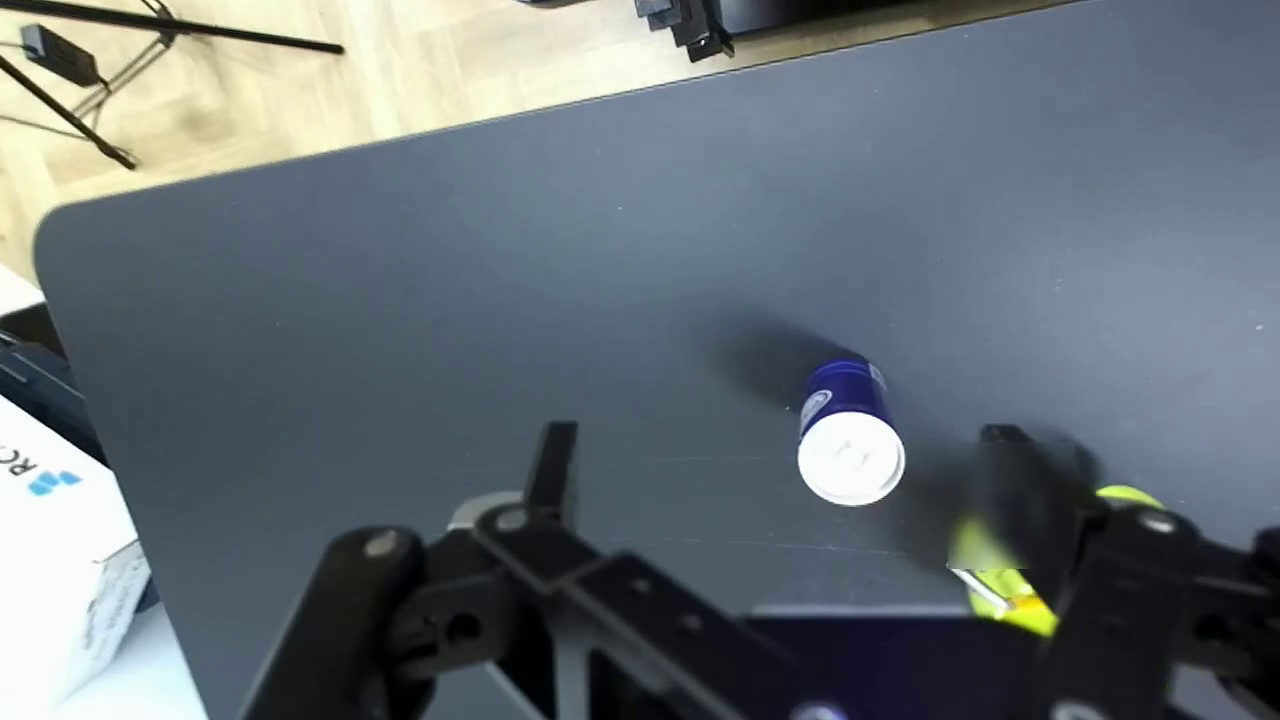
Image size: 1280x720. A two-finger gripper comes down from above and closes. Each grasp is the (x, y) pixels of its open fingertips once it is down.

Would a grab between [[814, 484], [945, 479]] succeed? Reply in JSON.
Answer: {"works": false, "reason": "slips"}

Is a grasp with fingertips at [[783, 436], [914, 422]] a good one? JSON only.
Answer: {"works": true}

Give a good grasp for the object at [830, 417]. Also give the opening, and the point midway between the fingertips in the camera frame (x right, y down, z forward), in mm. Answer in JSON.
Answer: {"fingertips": [[781, 442], [918, 428]], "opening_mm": 73, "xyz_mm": [113, 40, 403]}

